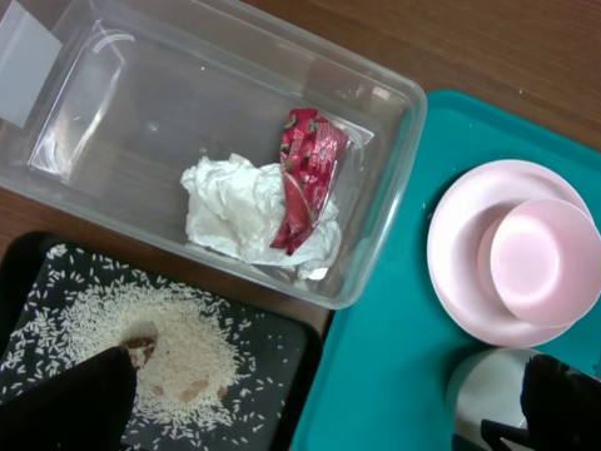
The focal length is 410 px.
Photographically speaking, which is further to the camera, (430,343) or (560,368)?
(430,343)

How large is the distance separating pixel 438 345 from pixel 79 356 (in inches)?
13.13

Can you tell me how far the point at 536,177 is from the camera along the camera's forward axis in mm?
399

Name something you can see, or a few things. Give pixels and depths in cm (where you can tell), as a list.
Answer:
- small shiny red wrapper (306, 177): 35.1 cm
- clear rectangular plastic tub (118, 100)
- crumpled white paper napkin (231, 207): 34.4 cm

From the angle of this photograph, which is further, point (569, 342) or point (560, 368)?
point (569, 342)

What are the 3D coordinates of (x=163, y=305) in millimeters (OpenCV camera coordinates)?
(-124, 72, 379)

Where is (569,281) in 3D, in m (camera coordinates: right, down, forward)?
(0.272, 0.057, 0.390)

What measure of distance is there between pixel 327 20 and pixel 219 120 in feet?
0.505

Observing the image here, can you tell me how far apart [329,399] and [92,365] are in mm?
337

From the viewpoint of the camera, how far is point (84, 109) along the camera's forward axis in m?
0.382

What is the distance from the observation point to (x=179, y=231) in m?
0.383

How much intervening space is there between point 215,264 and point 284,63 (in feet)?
0.606

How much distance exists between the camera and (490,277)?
373mm

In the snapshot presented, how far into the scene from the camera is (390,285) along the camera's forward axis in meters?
0.397

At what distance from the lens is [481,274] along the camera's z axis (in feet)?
1.280

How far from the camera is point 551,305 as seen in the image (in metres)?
0.388

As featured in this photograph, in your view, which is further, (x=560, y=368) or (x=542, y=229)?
(x=542, y=229)

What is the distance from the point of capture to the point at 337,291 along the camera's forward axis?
0.374 meters
